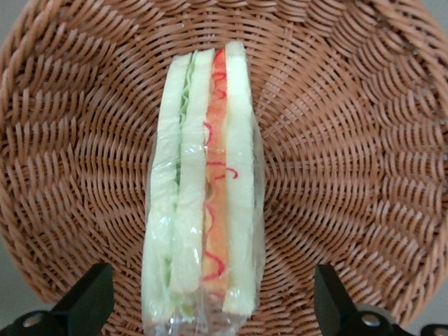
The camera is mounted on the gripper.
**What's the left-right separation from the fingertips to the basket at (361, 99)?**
To be in line with the basket at (361, 99), the fingertips should slide 3.6 inches right.

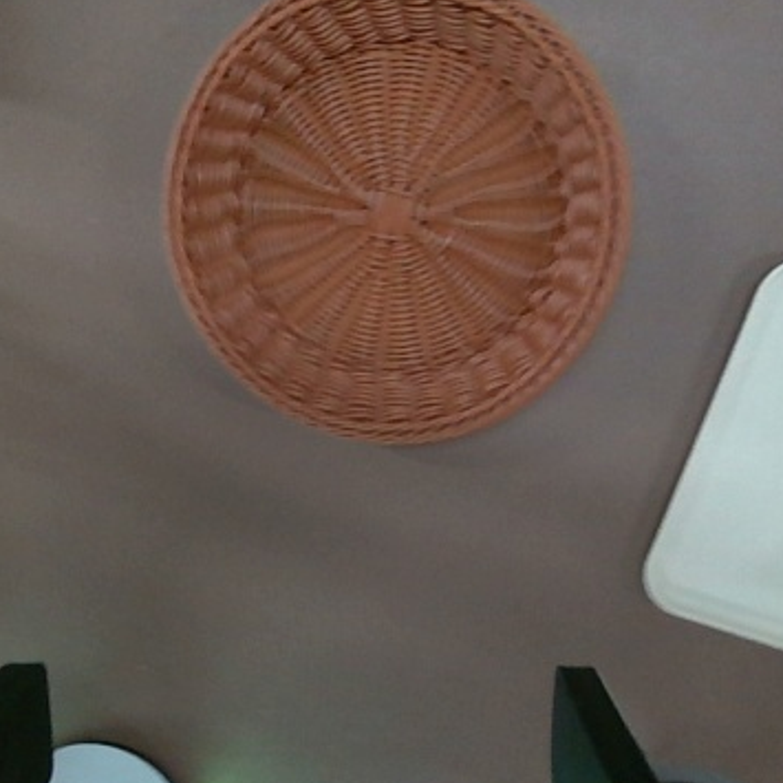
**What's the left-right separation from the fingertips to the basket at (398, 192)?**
To be in line with the basket at (398, 192), the fingertips should slide 1.3 inches right.

